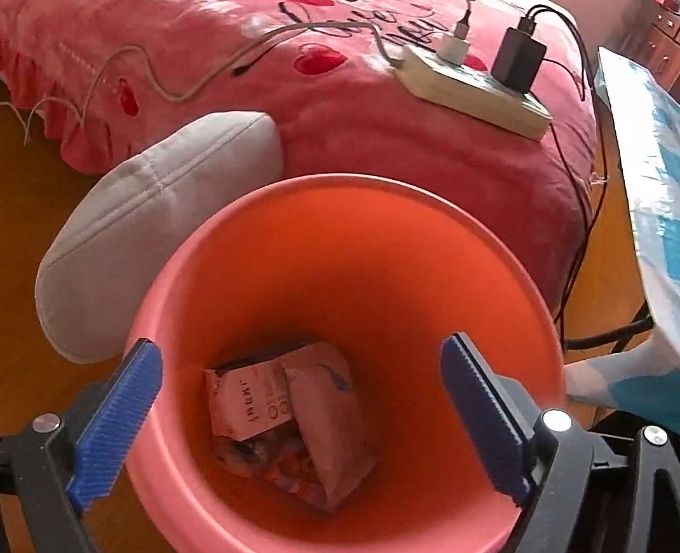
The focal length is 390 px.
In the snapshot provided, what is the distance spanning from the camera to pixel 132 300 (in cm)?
23.8

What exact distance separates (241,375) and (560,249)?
0.295 metres

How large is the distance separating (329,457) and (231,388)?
0.316ft

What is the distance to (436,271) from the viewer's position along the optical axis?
0.825ft

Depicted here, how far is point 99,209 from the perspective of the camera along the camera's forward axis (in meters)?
0.209

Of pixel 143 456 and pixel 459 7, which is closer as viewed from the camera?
pixel 143 456

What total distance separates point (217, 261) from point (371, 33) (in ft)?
1.309

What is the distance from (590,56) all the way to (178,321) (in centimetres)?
296.3

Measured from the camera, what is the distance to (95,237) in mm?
207

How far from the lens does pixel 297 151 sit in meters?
0.355

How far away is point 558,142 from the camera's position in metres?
0.366

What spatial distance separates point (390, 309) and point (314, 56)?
0.260 meters

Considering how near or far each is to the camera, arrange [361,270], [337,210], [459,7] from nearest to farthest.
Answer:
[337,210] < [361,270] < [459,7]

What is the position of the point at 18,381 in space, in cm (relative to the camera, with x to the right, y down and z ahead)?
(-54.9, 20.4, 48.9)

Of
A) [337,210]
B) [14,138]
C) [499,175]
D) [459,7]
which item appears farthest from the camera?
[14,138]

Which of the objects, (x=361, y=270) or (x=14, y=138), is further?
(x=14, y=138)

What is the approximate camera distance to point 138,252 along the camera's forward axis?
233 mm

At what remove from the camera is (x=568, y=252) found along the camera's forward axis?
32.6cm

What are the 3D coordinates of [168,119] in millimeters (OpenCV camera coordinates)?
(-203, -186, 405)

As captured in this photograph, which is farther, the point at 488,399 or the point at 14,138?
the point at 14,138

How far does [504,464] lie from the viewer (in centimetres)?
7.5

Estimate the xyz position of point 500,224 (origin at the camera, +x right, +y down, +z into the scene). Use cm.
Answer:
(13.9, -4.2, 31.4)

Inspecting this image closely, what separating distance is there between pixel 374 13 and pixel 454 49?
0.769 ft
